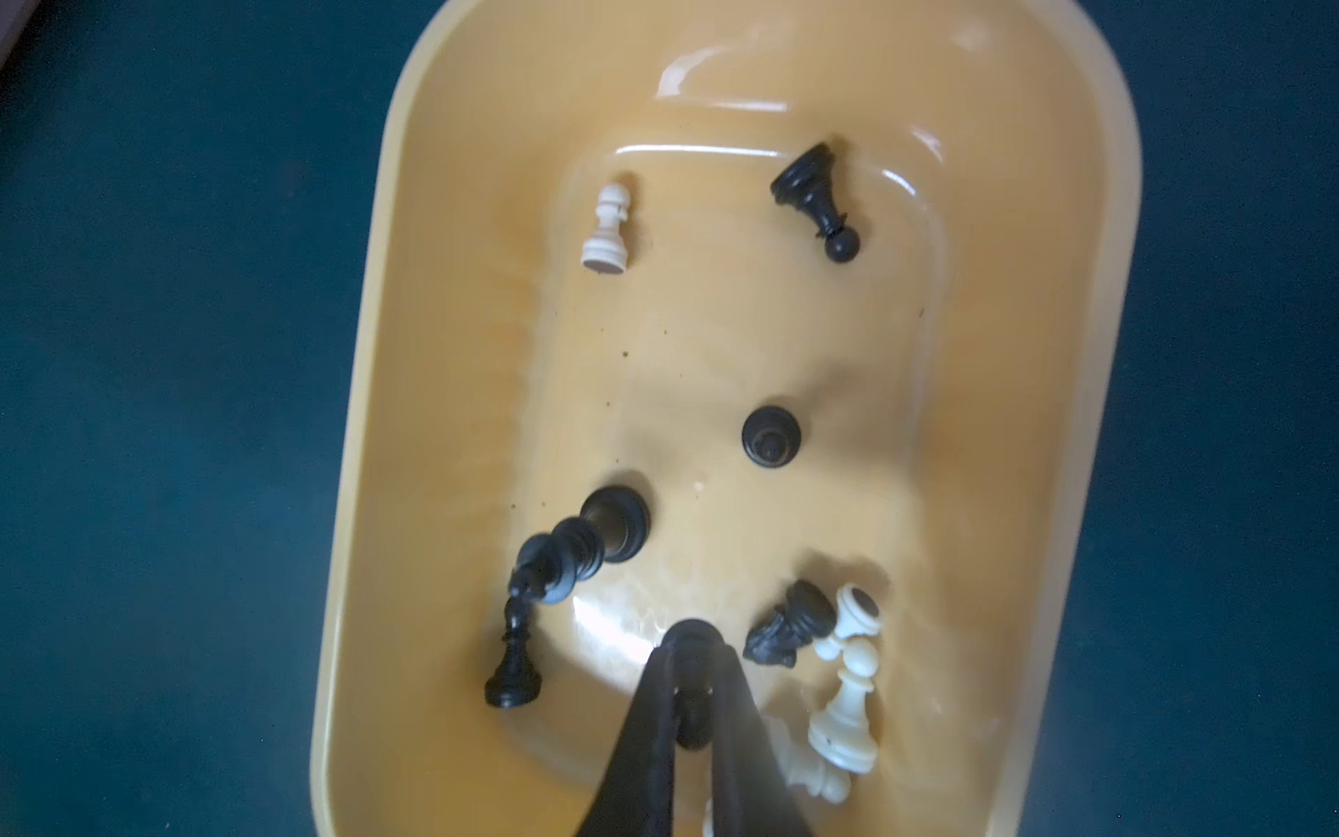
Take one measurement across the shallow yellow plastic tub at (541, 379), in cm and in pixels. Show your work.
True span: about 16.8 cm
Opposite edges: (349, 418), (1099, 418)
Span in pixels = 1099 - 349 = 750 px
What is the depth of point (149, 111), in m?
0.23
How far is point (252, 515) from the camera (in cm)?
21.8
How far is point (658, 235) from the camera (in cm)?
17.0
